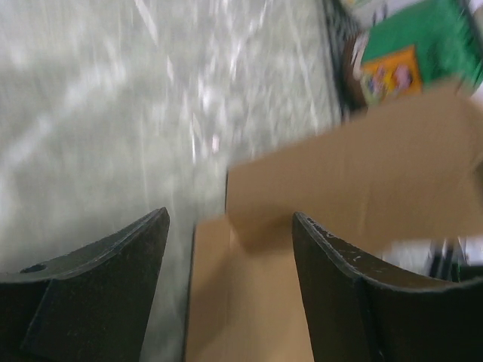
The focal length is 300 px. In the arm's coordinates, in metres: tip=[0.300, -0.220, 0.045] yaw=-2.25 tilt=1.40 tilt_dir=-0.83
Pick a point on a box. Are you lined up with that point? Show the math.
Box: at (395, 175)
Spot straight below the gripper: (196, 230)
Gap right in the picture ≈ 0.037 m
Gap up in the picture ≈ 0.011 m
Picture right, in the arm's axes = (cos(yaw), sin(yaw)) = (cos(-2.25), sin(-2.25)) = (-0.628, -0.778)
Picture up, in the arm's axes = (-sin(yaw), cos(yaw)) = (0.778, -0.628)
Move = gap right × picture right + gap up × picture up = 0.037 × (-0.628, -0.778) + 0.011 × (0.778, -0.628) = (-0.015, -0.036) m
Target = tip + move = (0.300, -0.220) + (-0.015, -0.036) = (0.285, -0.256) m
Distance to move = √((-0.015)² + (-0.036)²) = 0.039 m
Lined up (within 0.02 m)? 0.039 ≥ 0.02, so no
